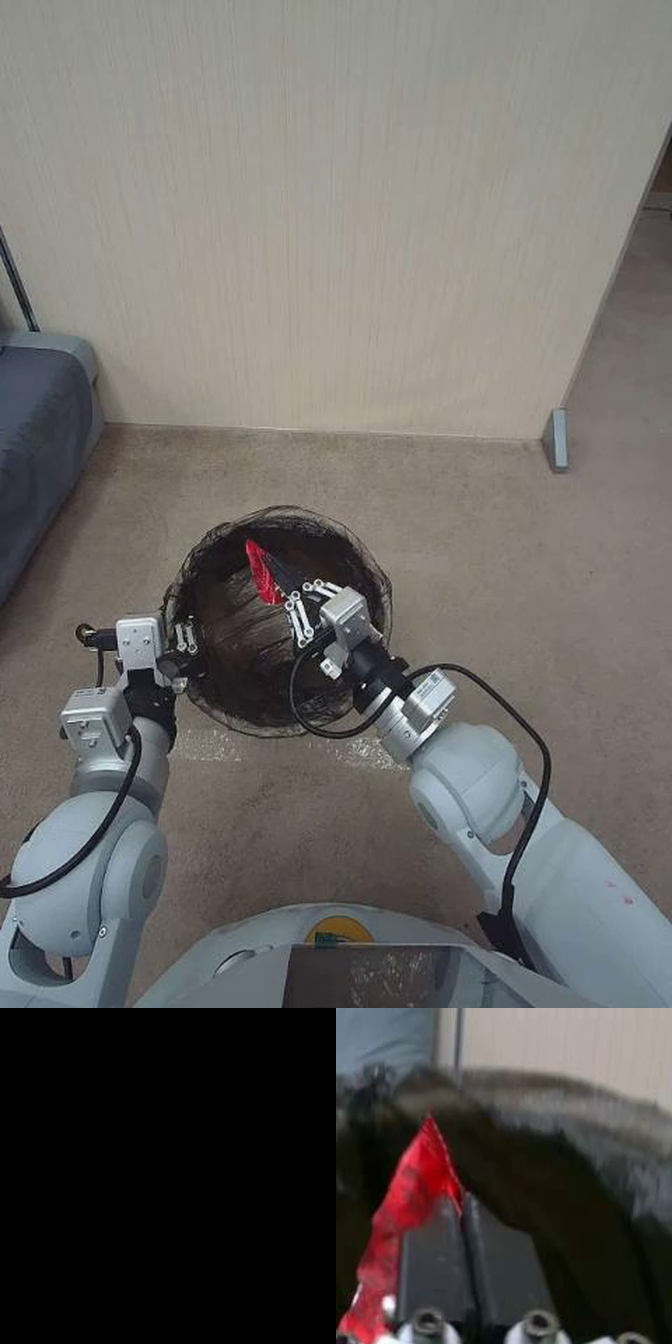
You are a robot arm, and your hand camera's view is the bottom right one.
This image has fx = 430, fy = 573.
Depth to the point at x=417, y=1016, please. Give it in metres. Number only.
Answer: 1.078
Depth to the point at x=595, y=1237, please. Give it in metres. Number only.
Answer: 0.166
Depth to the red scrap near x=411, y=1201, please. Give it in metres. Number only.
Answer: 0.128
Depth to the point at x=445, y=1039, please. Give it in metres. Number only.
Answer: 1.120
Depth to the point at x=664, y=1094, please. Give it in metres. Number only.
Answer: 0.861
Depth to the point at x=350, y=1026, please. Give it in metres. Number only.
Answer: 1.066
